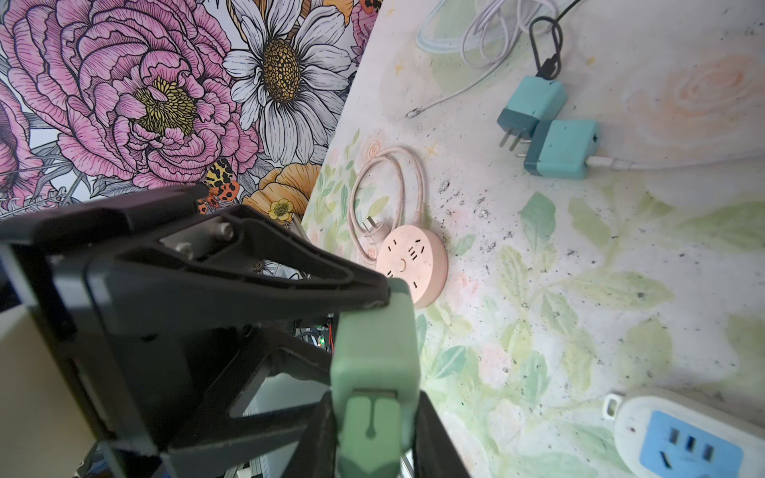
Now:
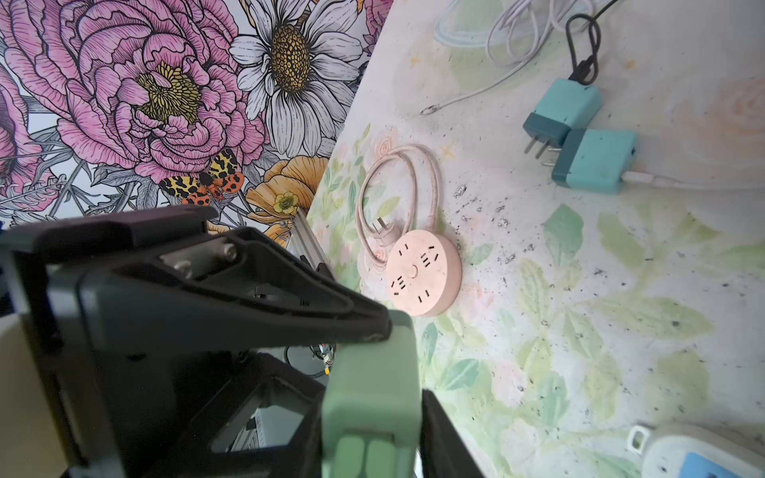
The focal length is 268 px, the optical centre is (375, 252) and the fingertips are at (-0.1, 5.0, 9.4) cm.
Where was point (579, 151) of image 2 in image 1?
[547, 140]
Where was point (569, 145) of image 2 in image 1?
[538, 135]
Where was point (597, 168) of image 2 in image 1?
[563, 155]
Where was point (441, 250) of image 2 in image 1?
[427, 242]
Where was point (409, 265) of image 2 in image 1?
[398, 259]
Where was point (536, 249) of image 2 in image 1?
[514, 236]
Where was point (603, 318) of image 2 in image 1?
[576, 295]
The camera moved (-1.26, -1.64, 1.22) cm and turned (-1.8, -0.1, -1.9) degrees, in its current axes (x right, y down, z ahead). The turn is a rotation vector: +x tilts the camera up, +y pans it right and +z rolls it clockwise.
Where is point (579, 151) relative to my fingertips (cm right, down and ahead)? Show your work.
Same point in image 1: (547, 140)
Lens distortion: small
With the camera's turn undone = (547, 140) rotated by (1.8, 0.1, 1.9) degrees = (554, 136)
Shift in x = 554 - 579 = -25 px
Pixels from centre = 554 - 375 = 179 px
Depth = (focal length · move right - pixels from centre · move ahead) / shift = (268 · (-1.26) - 179 · 1.22) / (-25) = (-337.68 - 218.38) / (-25) = -556.06 / (-25) = 22.2 cm
Right of the camera ≈ 17.0 cm
Down from the camera ≈ -7.9 cm
Offset = (right, down, depth) - fingertips = (17.0, -7.9, 22.2) - (-0.1, 5.0, 9.4) = (17.1, -12.9, 12.8) cm
Is that point where the fingertips would close? no
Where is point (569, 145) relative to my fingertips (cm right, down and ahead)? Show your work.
Same point in image 1: (538, 135)
Lens distortion: small
With the camera's turn undone = (538, 135) rotated by (1.8, 0.1, 1.9) degrees = (545, 130)
Shift in x = 545 - 569 = -24 px
Pixels from centre = 545 - 375 = 170 px
Depth = (focal length · move right - pixels from centre · move ahead) / shift = (268 · (-1.26) - 170 · 1.22) / (-24) = (-337.68 - 207.4) / (-24) = -545.08 / (-24) = 22.7 cm
Right of the camera ≈ 16.5 cm
Down from the camera ≈ -8.6 cm
Offset = (right, down, depth) - fingertips = (16.5, -8.6, 22.7) - (-0.1, 5.0, 9.4) = (16.6, -13.6, 13.3) cm
Is that point where the fingertips would close? no
